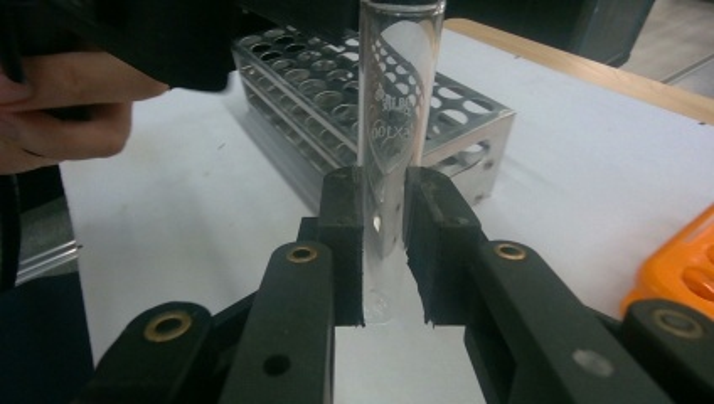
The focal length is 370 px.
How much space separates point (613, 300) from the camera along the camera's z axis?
212mm

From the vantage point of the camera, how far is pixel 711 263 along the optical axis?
6.72 inches

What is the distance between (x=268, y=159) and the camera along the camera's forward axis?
32.5 centimetres

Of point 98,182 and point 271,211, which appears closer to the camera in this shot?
point 271,211

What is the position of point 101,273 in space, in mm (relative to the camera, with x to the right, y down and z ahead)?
(-171, 48, 244)

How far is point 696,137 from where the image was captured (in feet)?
1.040

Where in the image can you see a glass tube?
(393, 127)

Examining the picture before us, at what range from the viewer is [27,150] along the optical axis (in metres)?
0.160

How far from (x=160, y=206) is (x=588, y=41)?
1.640 m

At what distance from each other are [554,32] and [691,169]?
1269mm

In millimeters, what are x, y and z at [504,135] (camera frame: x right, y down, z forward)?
(96, -43, 238)

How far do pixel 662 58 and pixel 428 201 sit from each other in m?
2.536

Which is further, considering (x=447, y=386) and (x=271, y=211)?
(x=271, y=211)

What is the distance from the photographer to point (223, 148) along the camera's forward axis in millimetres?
340

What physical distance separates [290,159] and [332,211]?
0.829 ft

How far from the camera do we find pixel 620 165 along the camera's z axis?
29.7 cm

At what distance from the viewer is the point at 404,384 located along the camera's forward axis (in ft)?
0.605

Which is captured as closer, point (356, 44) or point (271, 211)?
point (271, 211)
